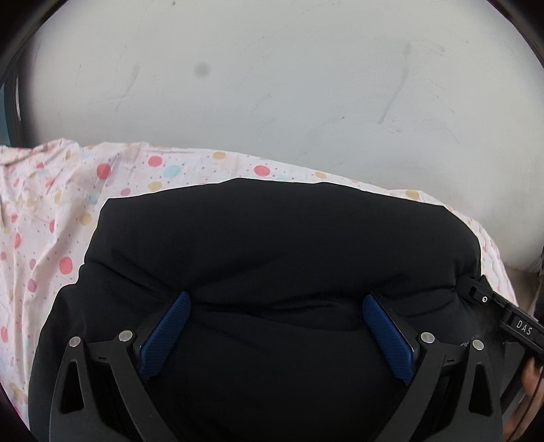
<question>Between the point at (x=239, y=88) and the point at (x=155, y=335), which is nearer the lens?</question>
<answer>The point at (x=155, y=335)</answer>
<question>From where the camera stands, is the pale wall at (x=272, y=85) or the point at (x=285, y=51) closer?</question>
<answer>The point at (x=285, y=51)</answer>
<question>Which would the camera see as farther away: the point at (x=215, y=171) or the point at (x=370, y=120)?</question>
<answer>The point at (x=370, y=120)</answer>
<question>From where this photo was taken, how far away is the point at (x=202, y=129)? No need to be exact.</question>
<answer>Roughly 14 in</answer>
<question>Tell me the distance from the viewpoint to the point at (x=384, y=327). No need to be exact.</question>
<answer>Roughly 3 in</answer>
